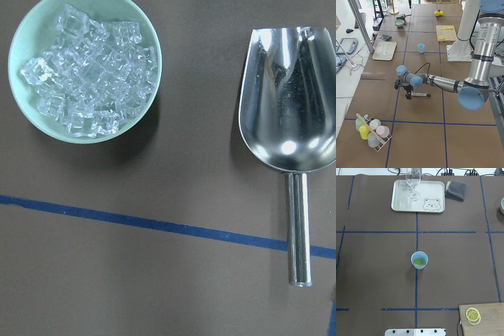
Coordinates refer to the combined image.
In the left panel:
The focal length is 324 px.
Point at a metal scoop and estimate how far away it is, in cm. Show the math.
Position in the image: (294, 105)
Opposite edges: (295, 27), (295, 285)
Apparent span = 285 - 27 = 258 px
Actual span ≈ 23.9 cm
Depth = focal length × actual span / apparent span = 324 × 23.9 / 258 = 30.0 cm
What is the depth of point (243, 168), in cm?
32.8
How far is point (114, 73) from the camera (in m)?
0.297
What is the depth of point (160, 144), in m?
0.333
